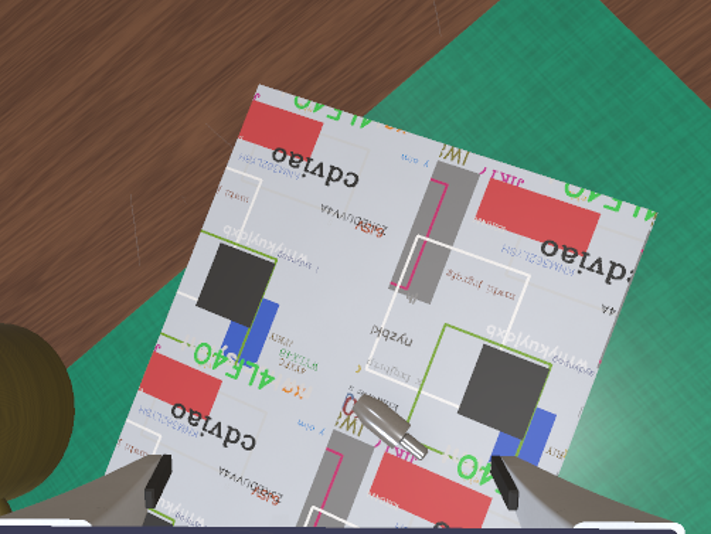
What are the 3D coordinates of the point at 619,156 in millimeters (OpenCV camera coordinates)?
(106, -44, 264)

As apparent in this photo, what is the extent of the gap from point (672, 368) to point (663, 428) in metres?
0.023

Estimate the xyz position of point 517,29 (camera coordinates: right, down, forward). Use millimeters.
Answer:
(68, -100, 276)

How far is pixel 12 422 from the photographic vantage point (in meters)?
0.238

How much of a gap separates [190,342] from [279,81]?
123 mm

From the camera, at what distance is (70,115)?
30.0 cm

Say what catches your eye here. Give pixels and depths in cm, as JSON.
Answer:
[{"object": "book", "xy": [383, 313], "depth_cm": 25.4}, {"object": "plug", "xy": [387, 425], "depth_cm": 23.7}]

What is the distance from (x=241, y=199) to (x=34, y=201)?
0.109m

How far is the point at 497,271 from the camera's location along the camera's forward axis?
0.251 meters

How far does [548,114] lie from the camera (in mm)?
270

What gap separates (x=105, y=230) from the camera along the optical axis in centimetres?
29.0

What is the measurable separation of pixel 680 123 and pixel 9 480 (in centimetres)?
30.5

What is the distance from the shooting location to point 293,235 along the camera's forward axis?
0.263 m

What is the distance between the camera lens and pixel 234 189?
269 mm

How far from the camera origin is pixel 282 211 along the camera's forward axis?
0.869ft
